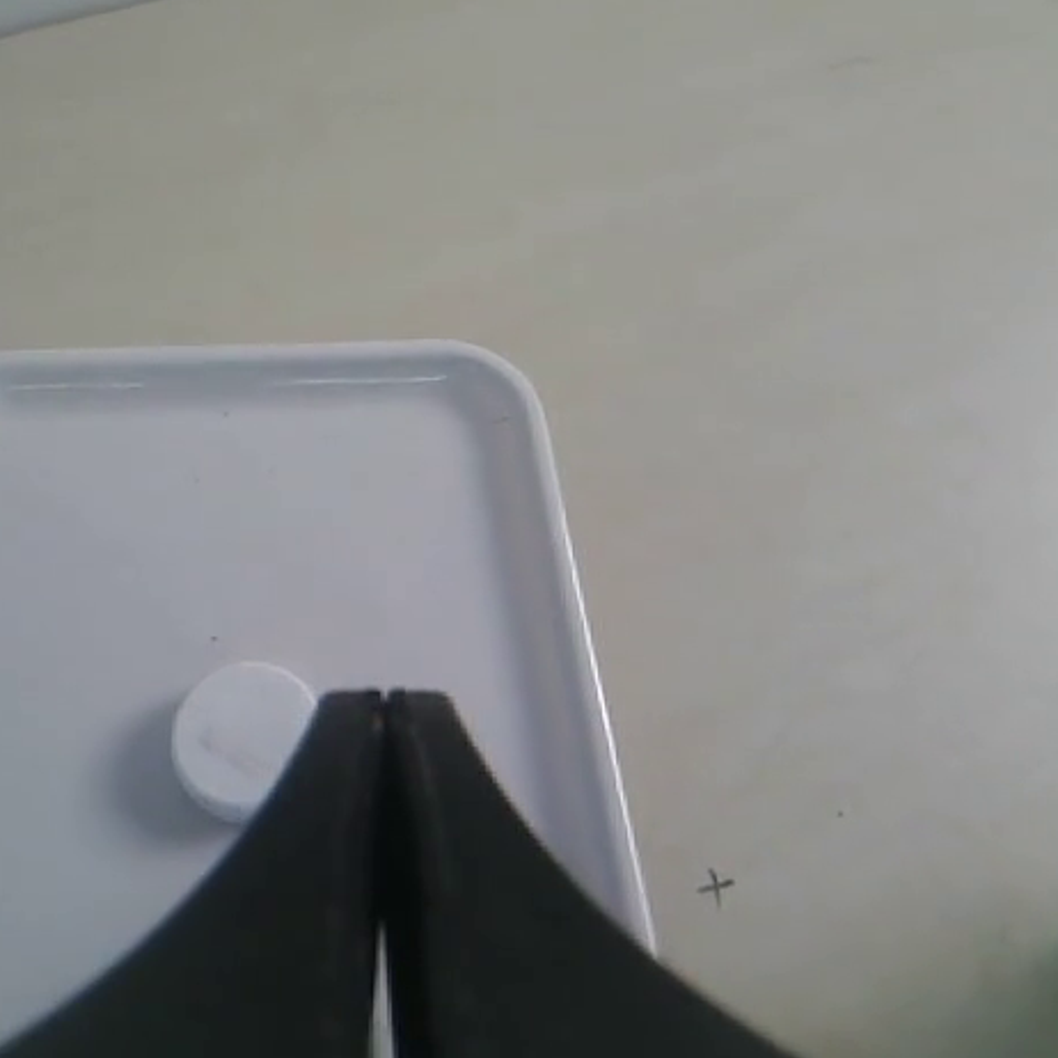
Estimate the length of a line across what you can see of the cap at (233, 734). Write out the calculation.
True size ~ 4.2 cm
Endpoints: (191, 798), (279, 667)
Size in pixels = sqrt((279 - 191)**2 + (798 - 667)**2) = 158 px
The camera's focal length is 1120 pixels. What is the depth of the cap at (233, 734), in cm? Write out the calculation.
Distance = focal length * true size / size in pixels = 1120 * 4.2 / 158 = 29.8 cm
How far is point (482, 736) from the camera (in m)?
0.33
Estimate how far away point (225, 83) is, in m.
0.47
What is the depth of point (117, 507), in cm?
35.7
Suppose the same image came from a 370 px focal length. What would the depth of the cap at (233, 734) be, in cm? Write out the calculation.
Distance = focal length * true size / size in pixels = 370 * 4.2 / 158 = 9.8 cm
